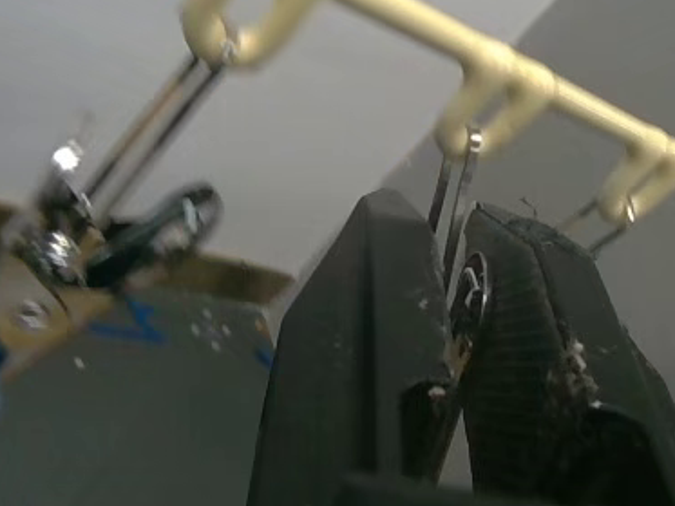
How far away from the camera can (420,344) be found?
6.7 cm

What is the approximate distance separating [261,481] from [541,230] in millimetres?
42

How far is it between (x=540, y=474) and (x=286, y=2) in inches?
3.06

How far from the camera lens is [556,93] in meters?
0.126

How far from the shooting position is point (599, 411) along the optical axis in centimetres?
6.2

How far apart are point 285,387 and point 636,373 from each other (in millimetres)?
33

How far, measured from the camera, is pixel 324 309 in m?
0.074

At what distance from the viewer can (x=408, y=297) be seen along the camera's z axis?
0.235ft

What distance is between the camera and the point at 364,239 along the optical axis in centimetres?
8.0

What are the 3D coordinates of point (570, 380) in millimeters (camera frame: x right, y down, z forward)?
(21, 12, 65)

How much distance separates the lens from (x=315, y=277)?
0.266ft

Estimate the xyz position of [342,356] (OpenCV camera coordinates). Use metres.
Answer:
(0.001, 0.010, 0.068)

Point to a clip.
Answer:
(456, 224)

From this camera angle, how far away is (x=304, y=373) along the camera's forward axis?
68 mm

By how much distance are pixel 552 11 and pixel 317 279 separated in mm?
982
